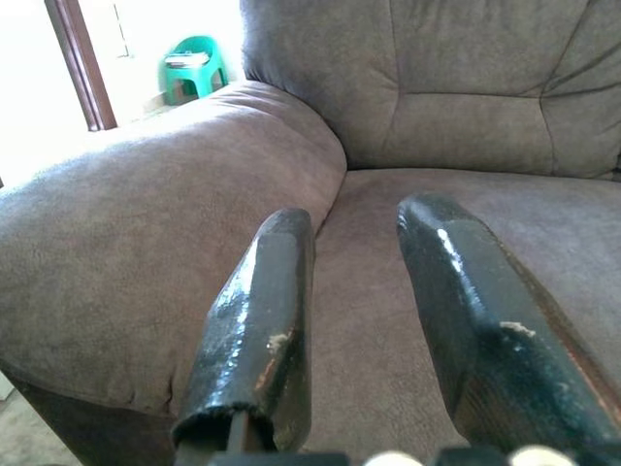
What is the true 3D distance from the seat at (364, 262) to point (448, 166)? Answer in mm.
323 mm or so.
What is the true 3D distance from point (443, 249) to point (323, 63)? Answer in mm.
641 mm or so.
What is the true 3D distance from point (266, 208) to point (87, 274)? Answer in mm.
178 mm or so.
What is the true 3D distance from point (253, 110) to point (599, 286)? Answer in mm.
474 mm or so.
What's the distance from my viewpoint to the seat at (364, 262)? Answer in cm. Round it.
It's roughly 43 cm from the lens.
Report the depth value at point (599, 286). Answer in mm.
About 375 mm from the camera.
